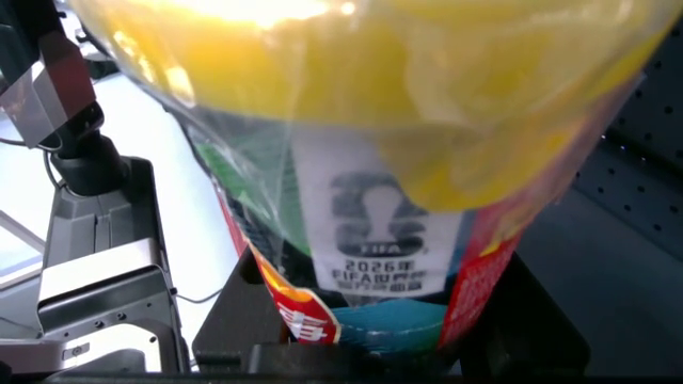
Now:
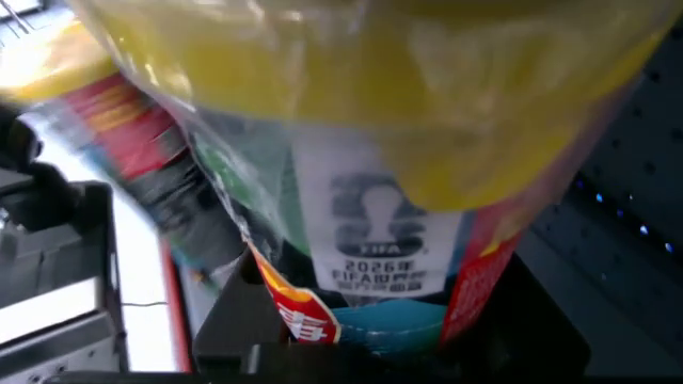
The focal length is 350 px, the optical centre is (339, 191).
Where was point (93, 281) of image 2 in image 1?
[146, 241]
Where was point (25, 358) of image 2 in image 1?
[88, 307]
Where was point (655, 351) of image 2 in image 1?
[673, 267]
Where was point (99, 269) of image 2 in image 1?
[151, 232]
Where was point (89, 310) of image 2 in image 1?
[144, 266]
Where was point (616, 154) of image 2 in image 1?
[639, 103]
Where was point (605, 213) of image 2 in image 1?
[632, 154]
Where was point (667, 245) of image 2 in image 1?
out of view
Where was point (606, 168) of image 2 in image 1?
[630, 117]
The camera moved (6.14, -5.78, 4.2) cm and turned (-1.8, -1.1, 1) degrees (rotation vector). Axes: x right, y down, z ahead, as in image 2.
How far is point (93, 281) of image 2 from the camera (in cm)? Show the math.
In image 1: (146, 241)
Lens distortion: small
With the camera's turn undone = (146, 241) rotated by (1.8, 1.1, -1) degrees = (156, 233)
Shift in x = 156 - 93 = 63 px
Pixels from centre = 156 - 339 = -183 px
Depth = (focal length * move right - pixels from centre * move ahead) / shift = (350 * 6.14 - (-183) * 4.2) / 63 = (2149 - (-768.6)) / 63 = 2917.6 / 63 = 46.3 cm
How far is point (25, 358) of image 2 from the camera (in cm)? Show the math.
In image 1: (88, 307)
Lens distortion: small
With the camera's turn undone = (88, 307) rotated by (1.8, 1.1, -1) degrees = (102, 298)
Shift in x = 102 - 25 = 77 px
Pixels from centre = 102 - 339 = -237 px
Depth = (focal length * move right - pixels from centre * move ahead) / shift = (350 * 6.14 - (-237) * 4.2) / 77 = (2149 - (-995.4)) / 77 = 3144.4 / 77 = 40.8 cm
